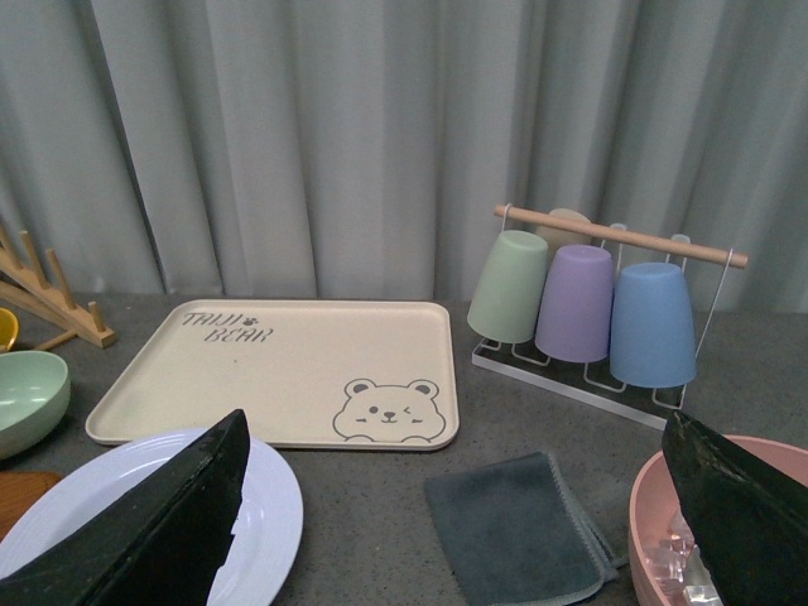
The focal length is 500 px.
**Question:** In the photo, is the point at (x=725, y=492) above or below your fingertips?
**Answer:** below

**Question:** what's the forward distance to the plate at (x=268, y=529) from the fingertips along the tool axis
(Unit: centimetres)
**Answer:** 17.3 centimeters

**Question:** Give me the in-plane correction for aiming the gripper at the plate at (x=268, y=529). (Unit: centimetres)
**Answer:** 11.4 centimeters to the left and 27.1 centimeters down

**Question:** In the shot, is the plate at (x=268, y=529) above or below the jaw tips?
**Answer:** below

